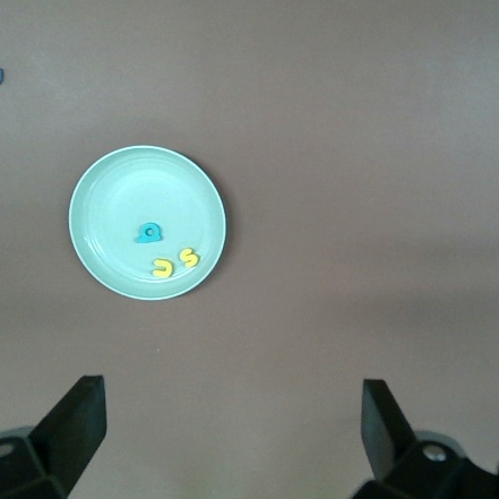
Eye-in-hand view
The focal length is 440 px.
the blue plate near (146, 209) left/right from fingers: left by 141 mm
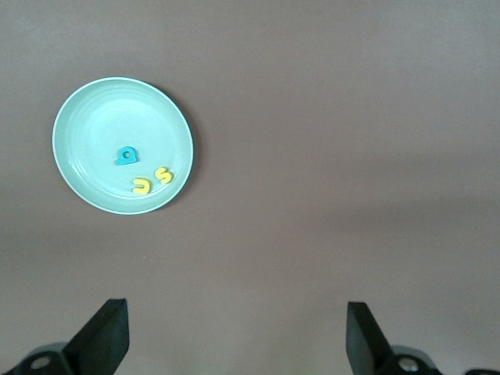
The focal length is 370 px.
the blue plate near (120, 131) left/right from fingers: left by 197 mm
